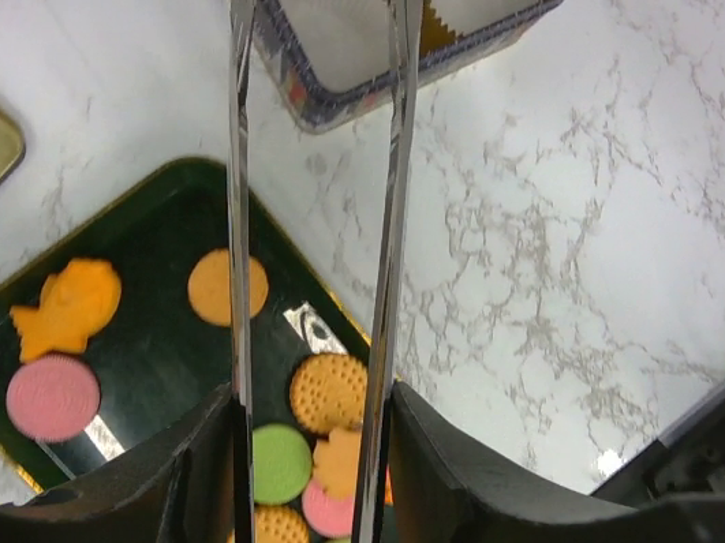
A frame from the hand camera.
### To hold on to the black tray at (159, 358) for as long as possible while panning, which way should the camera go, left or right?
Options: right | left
left

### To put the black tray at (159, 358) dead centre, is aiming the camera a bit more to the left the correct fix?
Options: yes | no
yes

